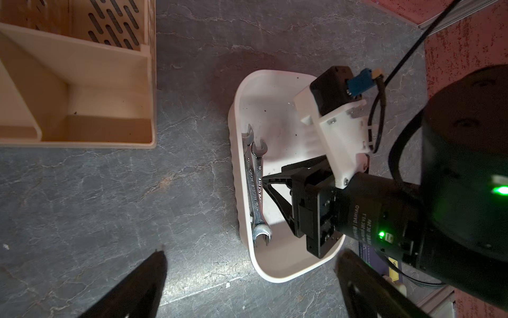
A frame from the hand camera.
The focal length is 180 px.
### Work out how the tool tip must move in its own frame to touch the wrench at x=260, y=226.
1.2 centimeters right / 11.6 centimeters down / 13.0 centimeters forward

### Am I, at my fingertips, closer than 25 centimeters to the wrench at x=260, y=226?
yes

